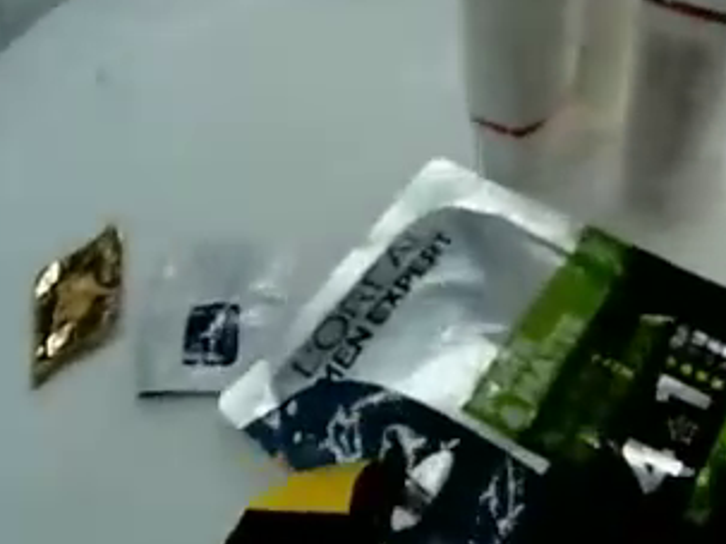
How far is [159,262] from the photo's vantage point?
20.3cm

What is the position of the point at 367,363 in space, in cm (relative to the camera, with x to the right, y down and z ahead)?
(0.1, 2.6, 14.6)

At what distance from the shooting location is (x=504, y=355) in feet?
0.44

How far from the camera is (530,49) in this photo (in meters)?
0.12

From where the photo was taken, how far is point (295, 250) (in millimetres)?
184

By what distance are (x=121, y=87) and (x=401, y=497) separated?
0.34 m

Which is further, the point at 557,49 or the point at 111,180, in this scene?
the point at 111,180

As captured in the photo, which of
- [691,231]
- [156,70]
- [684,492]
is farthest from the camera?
[156,70]

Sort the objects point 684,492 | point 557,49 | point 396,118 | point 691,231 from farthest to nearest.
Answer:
point 396,118
point 691,231
point 557,49
point 684,492

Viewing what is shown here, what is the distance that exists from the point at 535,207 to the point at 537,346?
5.0cm

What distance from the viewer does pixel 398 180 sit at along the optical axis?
191 mm

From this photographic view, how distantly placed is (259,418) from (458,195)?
0.323 ft

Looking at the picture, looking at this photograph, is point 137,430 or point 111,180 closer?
point 137,430

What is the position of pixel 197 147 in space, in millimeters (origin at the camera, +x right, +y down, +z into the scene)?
(-88, -60, 246)

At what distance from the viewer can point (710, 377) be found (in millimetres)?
111

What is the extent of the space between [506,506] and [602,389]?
0.133 ft

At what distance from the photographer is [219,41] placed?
0.33 metres

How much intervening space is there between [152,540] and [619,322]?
6.27 inches

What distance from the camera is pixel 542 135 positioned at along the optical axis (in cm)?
14.8

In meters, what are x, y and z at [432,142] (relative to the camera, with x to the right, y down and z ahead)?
(0.027, -0.052, 0.202)

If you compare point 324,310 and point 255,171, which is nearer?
point 324,310

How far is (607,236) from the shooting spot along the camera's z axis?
0.14 metres
